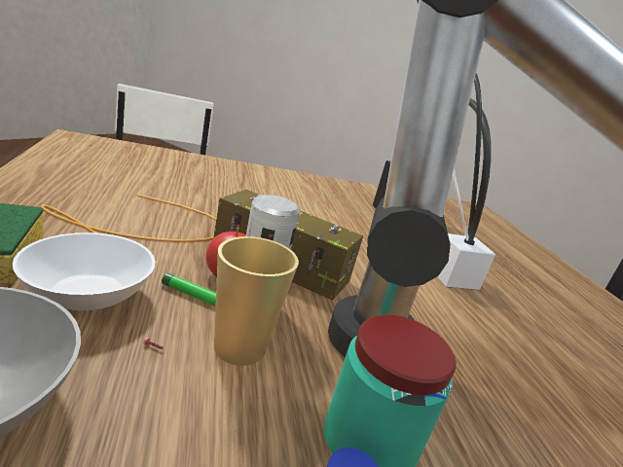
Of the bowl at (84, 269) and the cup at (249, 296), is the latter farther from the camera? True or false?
false
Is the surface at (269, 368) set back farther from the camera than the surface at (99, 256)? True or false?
false
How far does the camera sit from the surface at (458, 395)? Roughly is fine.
448 mm
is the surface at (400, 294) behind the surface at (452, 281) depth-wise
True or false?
false
